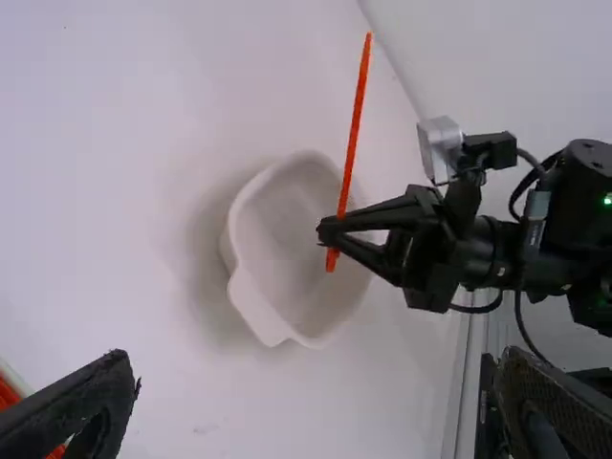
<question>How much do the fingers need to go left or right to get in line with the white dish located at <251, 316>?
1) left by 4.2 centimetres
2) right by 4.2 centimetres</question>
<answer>1</answer>
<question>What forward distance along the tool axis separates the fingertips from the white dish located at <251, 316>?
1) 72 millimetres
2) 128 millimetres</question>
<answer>2</answer>
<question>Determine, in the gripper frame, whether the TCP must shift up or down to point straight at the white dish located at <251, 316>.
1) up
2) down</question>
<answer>2</answer>
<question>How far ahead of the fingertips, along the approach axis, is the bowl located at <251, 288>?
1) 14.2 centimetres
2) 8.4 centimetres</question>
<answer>1</answer>
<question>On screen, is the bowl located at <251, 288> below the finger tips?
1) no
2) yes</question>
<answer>1</answer>
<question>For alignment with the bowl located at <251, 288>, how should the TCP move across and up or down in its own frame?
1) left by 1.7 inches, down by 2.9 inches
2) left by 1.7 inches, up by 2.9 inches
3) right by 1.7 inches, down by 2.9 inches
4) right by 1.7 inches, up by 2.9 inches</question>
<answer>1</answer>
